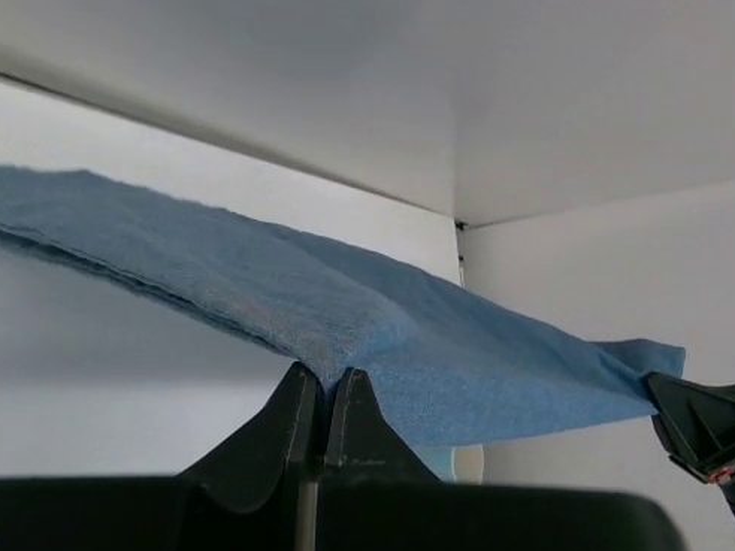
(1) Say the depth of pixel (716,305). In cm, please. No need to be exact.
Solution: It's roughly 84 cm from the lens.
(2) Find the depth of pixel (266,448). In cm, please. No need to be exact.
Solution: It's about 9 cm away.
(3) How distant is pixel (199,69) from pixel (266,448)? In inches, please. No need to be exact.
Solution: Close to 17 in.
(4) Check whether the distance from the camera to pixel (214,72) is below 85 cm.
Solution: yes
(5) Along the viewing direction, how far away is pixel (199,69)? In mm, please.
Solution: It's about 457 mm away.
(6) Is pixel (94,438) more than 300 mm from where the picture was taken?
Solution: yes
